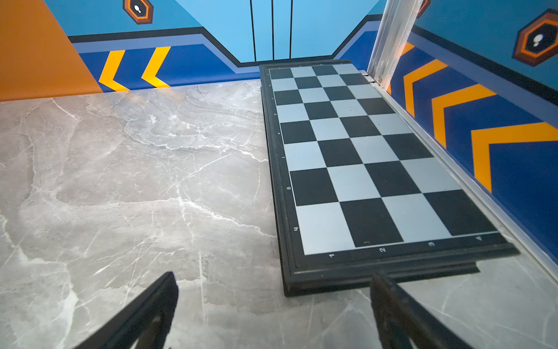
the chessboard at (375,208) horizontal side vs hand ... Right
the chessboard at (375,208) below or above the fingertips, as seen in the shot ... Above
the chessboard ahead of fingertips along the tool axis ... 6.4 centimetres
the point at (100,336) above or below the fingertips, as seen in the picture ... Below
